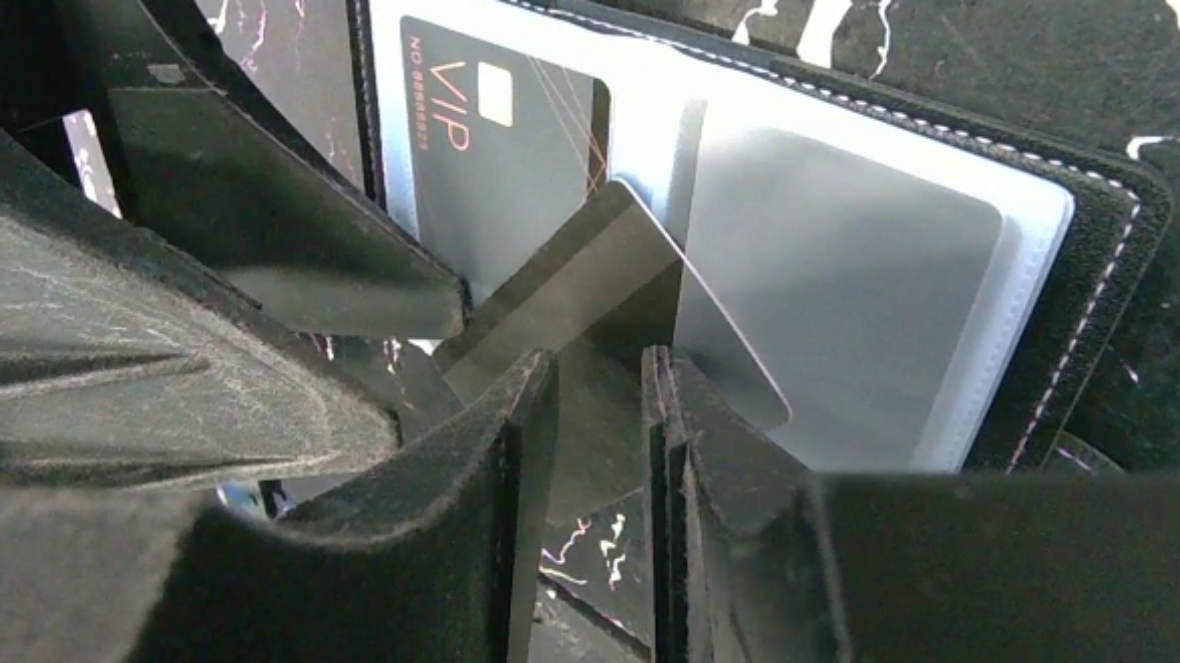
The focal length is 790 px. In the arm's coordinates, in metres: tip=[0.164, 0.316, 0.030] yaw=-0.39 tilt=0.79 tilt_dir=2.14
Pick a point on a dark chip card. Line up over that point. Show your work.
Dark chip card: at (509, 129)
Going straight down, the gripper lands at: (632, 340)
Gap right in the picture ≈ -0.029 m
Gap up in the picture ≈ 0.038 m
Picture right, in the arm's axes = (cos(yaw), sin(yaw)) = (cos(-0.39), sin(-0.39)) = (0.925, -0.380)
Picture up, in the arm's axes = (-sin(yaw), cos(yaw)) = (0.380, 0.925)
Move = gap right * picture right + gap up * picture up = -0.029 * (0.925, -0.380) + 0.038 * (0.380, 0.925) = (-0.012, 0.046) m
Goal = tip + move = (0.164, 0.316) + (-0.012, 0.046) = (0.152, 0.362) m
Distance to move = sqrt((-0.012)^2 + 0.046^2) = 0.048 m
Already lined up (within 0.02 m)? 0.048 >= 0.02, so no
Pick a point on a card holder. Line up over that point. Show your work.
Card holder: at (1120, 199)
Going straight down, the gripper lands at: (632, 340)
Gap right in the picture ≈ 0.074 m
Gap up in the picture ≈ 0.047 m
Picture right, in the arm's axes = (cos(yaw), sin(yaw)) = (cos(-0.39), sin(-0.39)) = (0.925, -0.380)
Picture up, in the arm's axes = (-sin(yaw), cos(yaw)) = (0.380, 0.925)
Move = gap right * picture right + gap up * picture up = 0.074 * (0.925, -0.380) + 0.047 * (0.380, 0.925) = (0.086, 0.015) m
Goal = tip + move = (0.164, 0.316) + (0.086, 0.015) = (0.250, 0.331) m
Distance to move = sqrt(0.086^2 + 0.015^2) = 0.087 m
Already lined up (within 0.02 m)? 0.087 >= 0.02, so no
